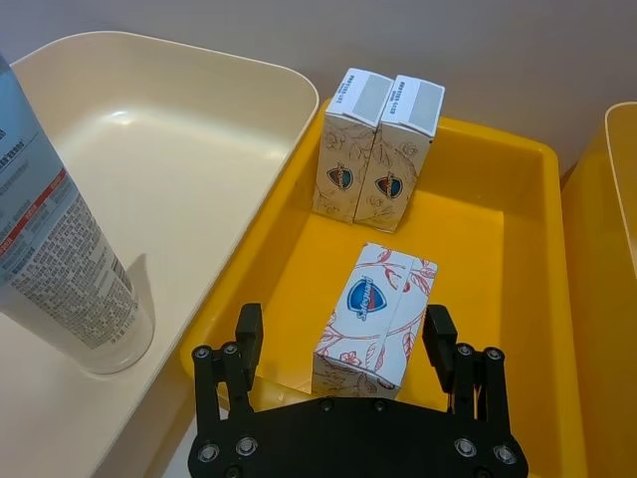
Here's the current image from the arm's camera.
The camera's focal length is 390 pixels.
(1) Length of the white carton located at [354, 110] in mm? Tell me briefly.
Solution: Roughly 111mm at its longest.
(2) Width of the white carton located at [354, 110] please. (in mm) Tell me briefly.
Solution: Around 34mm, I'd say.
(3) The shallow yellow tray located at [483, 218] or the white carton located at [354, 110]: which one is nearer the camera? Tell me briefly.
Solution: The closer one is the white carton.
